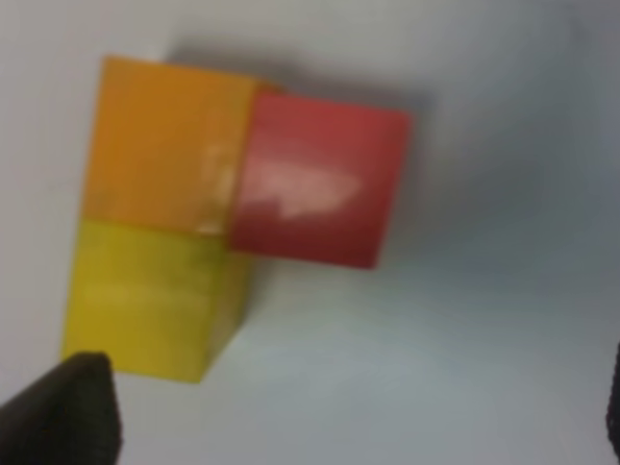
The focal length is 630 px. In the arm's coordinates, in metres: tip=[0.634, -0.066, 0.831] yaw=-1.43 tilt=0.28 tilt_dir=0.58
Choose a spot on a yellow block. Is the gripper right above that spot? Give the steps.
Yellow block: pixel (156, 297)
Spot straight below the gripper: (377, 278)
Offset right in the image ~ -0.053 m
Offset up in the image ~ 0.005 m (as if seen from straight overhead; perspective puts the point's pixel below the landing spot)
Image right, in the arm's axes = (cos(yaw), sin(yaw)) = (cos(-1.43), sin(-1.43)) = (0.140, -0.990)
Image up, in the arm's axes = (-sin(yaw), cos(yaw)) = (0.990, 0.140)
Move = offset right * image right + offset up * image up = -0.053 * (0.140, -0.990) + 0.005 * (0.990, 0.140) = (-0.002, 0.053) m
New position = tip + move = (0.634, -0.066) + (-0.002, 0.053) = (0.632, -0.013) m
Length of the move = sqrt((-0.002)**2 + 0.053**2) = 0.053 m
Lined up (within 0.02 m)? 0.053 >= 0.02, so no
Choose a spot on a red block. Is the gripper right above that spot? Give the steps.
Red block: pixel (320, 173)
Spot straight below the gripper: (377, 278)
Offset right in the image ~ -0.012 m
Offset up in the image ~ 0.037 m
Image right, in the arm's axes = (cos(yaw), sin(yaw)) = (cos(-1.43), sin(-1.43)) = (0.140, -0.990)
Image up, in the arm's axes = (-sin(yaw), cos(yaw)) = (0.990, 0.140)
Move = offset right * image right + offset up * image up = -0.012 * (0.140, -0.990) + 0.037 * (0.990, 0.140) = (0.035, 0.017) m
New position = tip + move = (0.634, -0.066) + (0.035, 0.017) = (0.669, -0.049) m
Length of the move = sqrt(0.035**2 + 0.017**2) = 0.039 m
Lined up (within 0.02 m)? 0.039 >= 0.02, so no
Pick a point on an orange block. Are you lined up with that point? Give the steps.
Orange block: pixel (172, 121)
Spot straight below the gripper: (377, 278)
Offset right in the image ~ -0.048 m
Offset up in the image ~ 0.049 m
Image right, in the arm's axes = (cos(yaw), sin(yaw)) = (cos(-1.43), sin(-1.43)) = (0.140, -0.990)
Image up, in the arm's axes = (-sin(yaw), cos(yaw)) = (0.990, 0.140)
Move = offset right * image right + offset up * image up = -0.048 * (0.140, -0.990) + 0.049 * (0.990, 0.140) = (0.042, 0.054) m
New position = tip + move = (0.634, -0.066) + (0.042, 0.054) = (0.676, -0.012) m
Length of the move = sqrt(0.042**2 + 0.054**2) = 0.068 m
Lined up (within 0.02 m)? 0.068 >= 0.02, so no
